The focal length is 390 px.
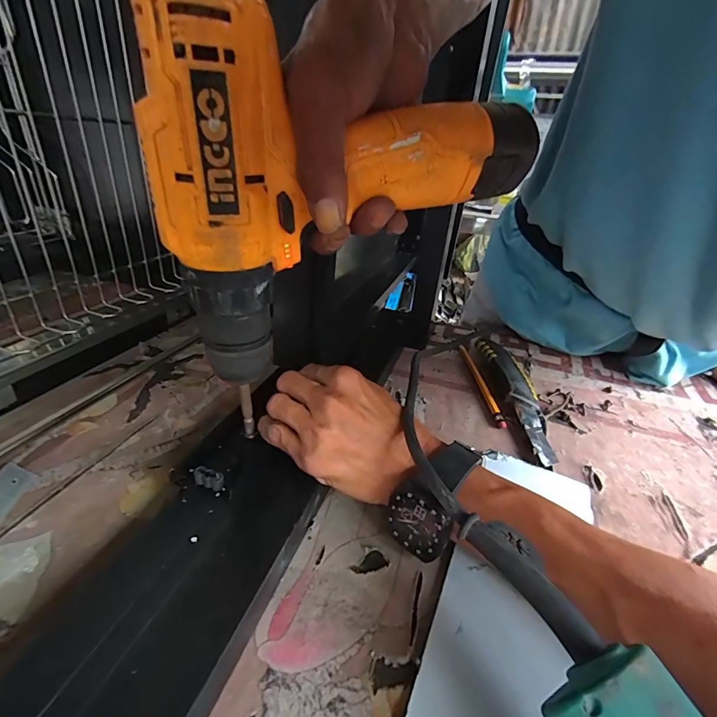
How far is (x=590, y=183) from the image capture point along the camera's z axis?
9.29 inches

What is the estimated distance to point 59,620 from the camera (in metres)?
0.18

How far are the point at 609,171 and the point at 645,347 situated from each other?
265 mm

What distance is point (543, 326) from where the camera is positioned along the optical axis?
464mm

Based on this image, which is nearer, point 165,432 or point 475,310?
point 165,432

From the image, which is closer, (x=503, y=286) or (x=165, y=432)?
(x=165, y=432)

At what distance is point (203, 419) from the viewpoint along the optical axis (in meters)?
0.33

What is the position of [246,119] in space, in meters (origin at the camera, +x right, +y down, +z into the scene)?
(-0.047, -0.101, 0.163)

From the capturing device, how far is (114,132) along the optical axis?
1.196ft

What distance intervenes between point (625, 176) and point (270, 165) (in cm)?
18.9

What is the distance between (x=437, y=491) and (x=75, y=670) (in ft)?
0.56

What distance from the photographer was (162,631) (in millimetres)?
169

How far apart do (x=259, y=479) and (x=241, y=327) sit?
10.0 cm

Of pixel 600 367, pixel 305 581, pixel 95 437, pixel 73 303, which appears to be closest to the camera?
pixel 305 581

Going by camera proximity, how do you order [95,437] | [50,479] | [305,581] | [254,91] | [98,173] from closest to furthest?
[254,91]
[305,581]
[50,479]
[95,437]
[98,173]

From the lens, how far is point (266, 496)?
0.23 metres

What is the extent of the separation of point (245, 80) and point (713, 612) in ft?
0.95

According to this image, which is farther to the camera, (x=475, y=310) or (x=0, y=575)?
(x=475, y=310)

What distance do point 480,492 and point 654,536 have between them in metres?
0.14

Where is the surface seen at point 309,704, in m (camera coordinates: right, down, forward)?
(-0.022, 0.154, 0.171)

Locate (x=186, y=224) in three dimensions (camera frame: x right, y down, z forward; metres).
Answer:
(-0.079, -0.061, 0.176)

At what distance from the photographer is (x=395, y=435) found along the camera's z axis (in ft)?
0.81

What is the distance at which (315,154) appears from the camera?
172 millimetres
